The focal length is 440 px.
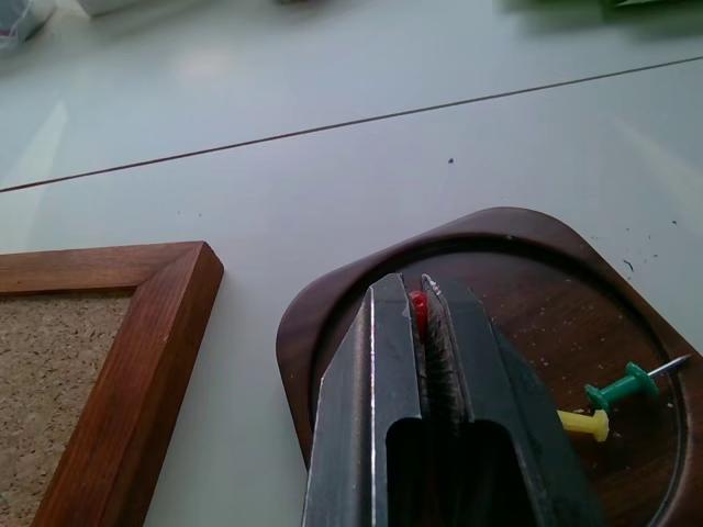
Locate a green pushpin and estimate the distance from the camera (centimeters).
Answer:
(621,387), 10.4 centimeters

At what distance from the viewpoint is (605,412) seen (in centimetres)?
10.1

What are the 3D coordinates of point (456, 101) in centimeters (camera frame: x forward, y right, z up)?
(18.6, 4.8, 7.0)

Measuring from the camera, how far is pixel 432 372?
2.82 inches

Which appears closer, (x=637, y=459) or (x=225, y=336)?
(x=637, y=459)

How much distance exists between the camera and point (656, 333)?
111 millimetres

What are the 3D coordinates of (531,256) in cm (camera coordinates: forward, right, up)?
(13.0, 5.6, 0.2)

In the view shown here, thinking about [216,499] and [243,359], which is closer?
[216,499]

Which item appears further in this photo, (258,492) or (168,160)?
(168,160)

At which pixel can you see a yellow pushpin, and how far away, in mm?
(582, 422), 99 mm

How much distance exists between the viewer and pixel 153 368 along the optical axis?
0.117 metres

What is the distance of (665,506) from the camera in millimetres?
92

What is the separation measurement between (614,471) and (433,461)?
0.201 ft

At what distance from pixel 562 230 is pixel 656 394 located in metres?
0.052

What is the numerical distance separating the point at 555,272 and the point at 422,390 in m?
0.084

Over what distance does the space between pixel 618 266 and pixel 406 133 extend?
93mm

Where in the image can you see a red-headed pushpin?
(417,311)

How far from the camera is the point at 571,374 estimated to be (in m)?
0.111

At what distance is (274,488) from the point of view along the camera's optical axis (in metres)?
0.107

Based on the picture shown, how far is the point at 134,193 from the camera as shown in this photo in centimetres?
19.0
